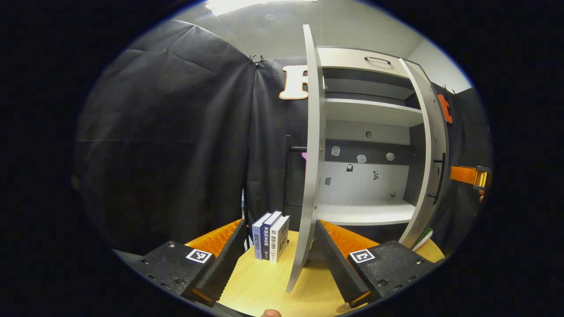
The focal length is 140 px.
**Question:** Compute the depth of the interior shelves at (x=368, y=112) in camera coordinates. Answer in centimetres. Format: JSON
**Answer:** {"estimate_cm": 45.4}

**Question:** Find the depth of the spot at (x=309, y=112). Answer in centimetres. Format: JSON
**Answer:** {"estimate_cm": 17.5}

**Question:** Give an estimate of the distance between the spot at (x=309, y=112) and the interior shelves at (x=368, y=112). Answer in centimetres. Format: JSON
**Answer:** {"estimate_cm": 43.9}

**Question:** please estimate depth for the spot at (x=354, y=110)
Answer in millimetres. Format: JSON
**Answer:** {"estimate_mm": 465}

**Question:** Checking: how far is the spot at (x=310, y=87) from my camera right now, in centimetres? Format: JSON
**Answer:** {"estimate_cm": 17.4}

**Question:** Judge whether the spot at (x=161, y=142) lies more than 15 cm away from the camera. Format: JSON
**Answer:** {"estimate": true}

